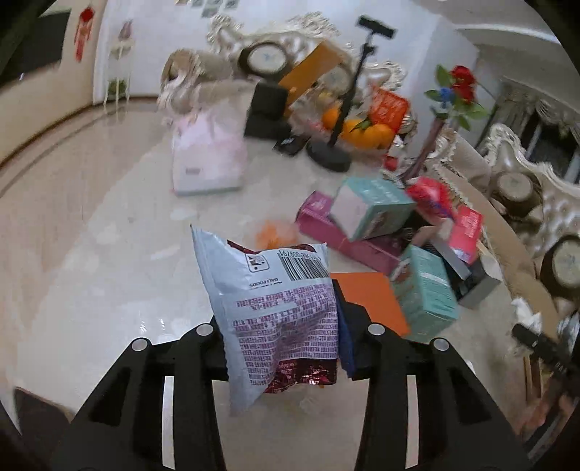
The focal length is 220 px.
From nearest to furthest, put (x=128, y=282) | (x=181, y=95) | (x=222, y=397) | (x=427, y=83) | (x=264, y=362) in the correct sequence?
(x=264, y=362)
(x=222, y=397)
(x=128, y=282)
(x=181, y=95)
(x=427, y=83)

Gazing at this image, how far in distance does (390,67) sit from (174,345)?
2180mm

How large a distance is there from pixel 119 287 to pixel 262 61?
5.723 ft

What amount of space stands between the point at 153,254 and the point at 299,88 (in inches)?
22.73

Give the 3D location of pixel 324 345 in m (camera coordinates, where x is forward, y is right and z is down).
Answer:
(0.087, 0.015, 0.047)

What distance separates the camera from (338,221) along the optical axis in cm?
22.9

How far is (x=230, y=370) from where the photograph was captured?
6.3cm

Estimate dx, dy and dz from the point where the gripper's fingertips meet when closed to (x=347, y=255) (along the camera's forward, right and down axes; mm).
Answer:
(116, 65, -13)

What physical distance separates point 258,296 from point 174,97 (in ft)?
4.84

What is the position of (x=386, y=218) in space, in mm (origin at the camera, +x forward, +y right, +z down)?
(214, 100, -18)

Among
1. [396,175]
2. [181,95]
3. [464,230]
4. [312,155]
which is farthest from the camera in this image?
[181,95]

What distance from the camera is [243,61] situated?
4.146 feet

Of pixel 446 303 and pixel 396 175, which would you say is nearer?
pixel 446 303

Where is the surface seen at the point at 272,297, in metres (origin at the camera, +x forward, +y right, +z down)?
(0.080, -0.007, 0.023)

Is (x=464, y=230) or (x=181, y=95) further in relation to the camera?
(x=181, y=95)

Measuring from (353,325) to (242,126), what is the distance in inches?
20.69

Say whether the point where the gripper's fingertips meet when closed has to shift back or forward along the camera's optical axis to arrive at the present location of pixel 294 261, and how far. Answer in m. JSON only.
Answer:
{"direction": "back", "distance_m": 0.035}

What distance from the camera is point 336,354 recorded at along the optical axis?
86mm

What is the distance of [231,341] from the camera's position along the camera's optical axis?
0.220 ft

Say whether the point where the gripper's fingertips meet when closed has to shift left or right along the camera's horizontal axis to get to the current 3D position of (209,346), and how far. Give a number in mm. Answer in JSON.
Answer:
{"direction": "left", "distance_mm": 30}

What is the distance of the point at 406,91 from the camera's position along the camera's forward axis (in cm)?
194.2

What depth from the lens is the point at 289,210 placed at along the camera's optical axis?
281mm

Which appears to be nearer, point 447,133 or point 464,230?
point 464,230

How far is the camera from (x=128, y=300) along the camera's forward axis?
136 mm

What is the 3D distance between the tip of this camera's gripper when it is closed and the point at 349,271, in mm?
118

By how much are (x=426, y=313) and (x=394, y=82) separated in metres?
1.96

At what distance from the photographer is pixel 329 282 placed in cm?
9.9
